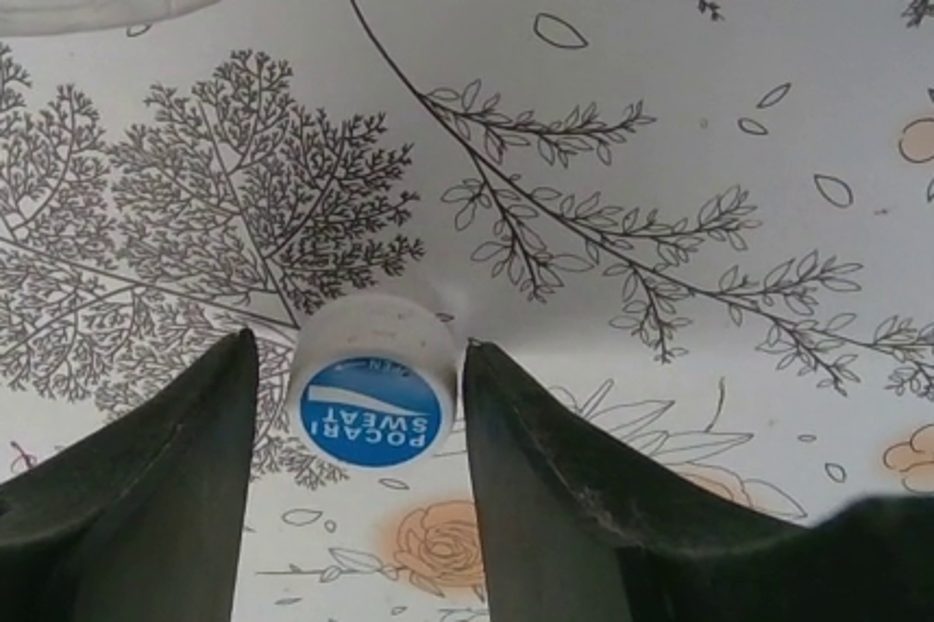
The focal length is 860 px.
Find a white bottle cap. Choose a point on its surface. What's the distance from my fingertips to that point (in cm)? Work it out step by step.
Where the fingertips would meet: pixel (357, 357), depth ~ 14.9 cm
White bottle cap: pixel (375, 368), depth ~ 13.7 cm
Forward = object depth - fingertip depth = 13.7 - 14.9 = -1.2 cm
Right of the fingertips ~ 0.3 cm
Down from the fingertips ~ 0.0 cm
Distance = sqrt(forward**2 + right**2 + down**2) = sqrt((-1.2)**2 + 0.3**2 + 0.0**2) = 1.2 cm
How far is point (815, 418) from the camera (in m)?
0.157
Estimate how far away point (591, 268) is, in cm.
14.5
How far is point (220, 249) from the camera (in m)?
0.149
